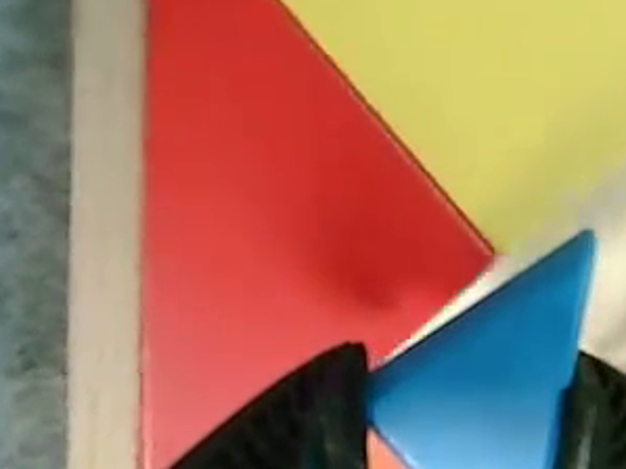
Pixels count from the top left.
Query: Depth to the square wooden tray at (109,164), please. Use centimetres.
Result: About 12.7 centimetres.
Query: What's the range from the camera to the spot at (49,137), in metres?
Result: Roughly 0.136 metres from the viewpoint.
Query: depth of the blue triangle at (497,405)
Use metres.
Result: It's about 0.111 metres away.
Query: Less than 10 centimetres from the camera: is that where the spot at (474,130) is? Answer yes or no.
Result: no
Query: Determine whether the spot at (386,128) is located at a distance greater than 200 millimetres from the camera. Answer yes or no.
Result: no
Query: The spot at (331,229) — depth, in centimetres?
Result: Roughly 13.0 centimetres from the viewpoint.
